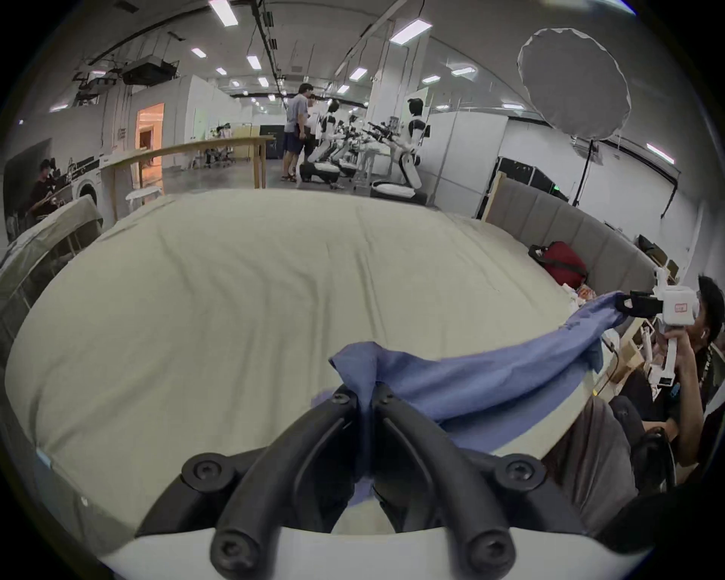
Q1. Depth reading at point column 318, row 324? In m, please.
A1. 0.28 m

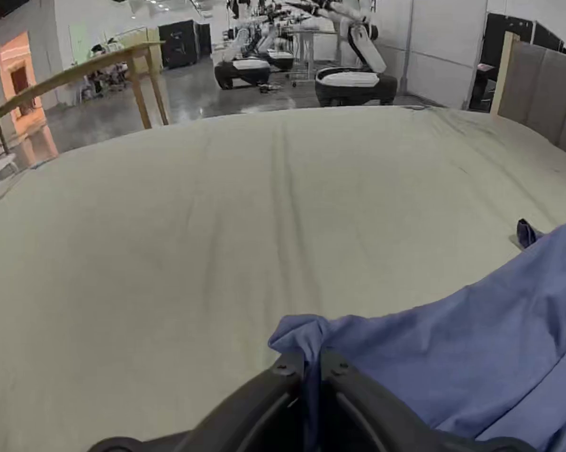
Q2. Depth reading at point column 529, row 321? In m, please.
A2. 0.15 m

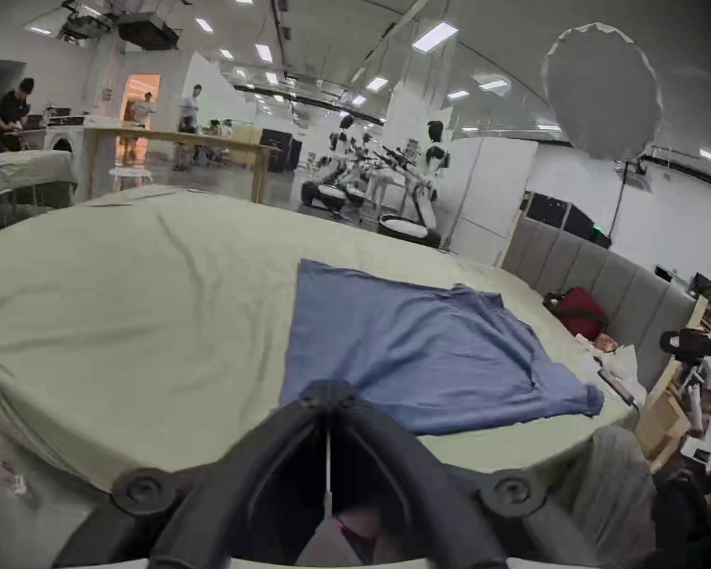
Q3. Depth reading at point column 153, row 358? In m, please.
A3. 0.24 m

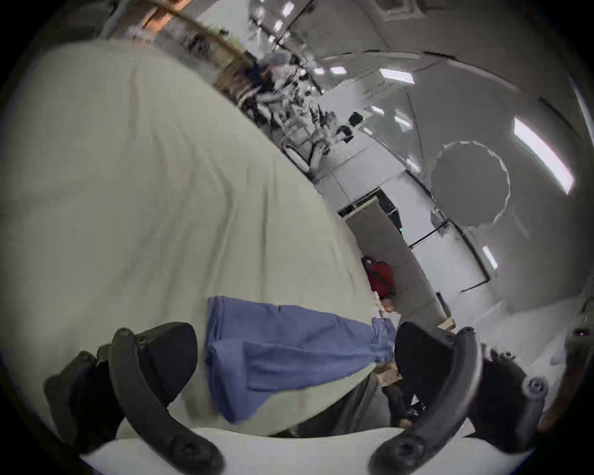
Q4. Depth reading at point column 146, row 241? In m, please.
A4. 0.14 m

